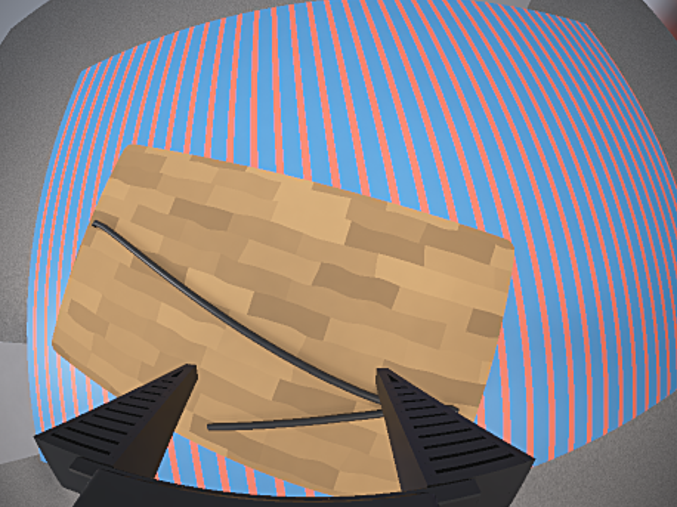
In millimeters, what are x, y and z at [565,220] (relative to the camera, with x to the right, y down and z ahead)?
(218, -30, 257)

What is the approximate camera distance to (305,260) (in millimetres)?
253

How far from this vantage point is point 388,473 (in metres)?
0.210

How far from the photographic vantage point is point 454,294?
0.797ft

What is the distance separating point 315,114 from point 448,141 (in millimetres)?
128

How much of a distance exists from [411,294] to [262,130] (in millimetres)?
201

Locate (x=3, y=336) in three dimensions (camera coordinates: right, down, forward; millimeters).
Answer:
(-1944, 497, 1107)

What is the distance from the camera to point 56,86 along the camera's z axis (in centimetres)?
155.7

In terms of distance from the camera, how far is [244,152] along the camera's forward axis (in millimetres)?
281

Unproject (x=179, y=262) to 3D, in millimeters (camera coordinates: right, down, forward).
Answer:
(-137, 8, 255)

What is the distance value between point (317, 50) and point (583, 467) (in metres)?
1.724

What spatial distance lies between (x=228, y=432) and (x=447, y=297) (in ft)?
0.670

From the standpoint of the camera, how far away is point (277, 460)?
0.703 ft

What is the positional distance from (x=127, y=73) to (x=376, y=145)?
35.3 cm

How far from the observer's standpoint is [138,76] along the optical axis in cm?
32.0

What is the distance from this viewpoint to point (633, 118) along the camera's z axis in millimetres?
290

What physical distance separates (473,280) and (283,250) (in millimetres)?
156

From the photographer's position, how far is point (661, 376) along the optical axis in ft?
0.696
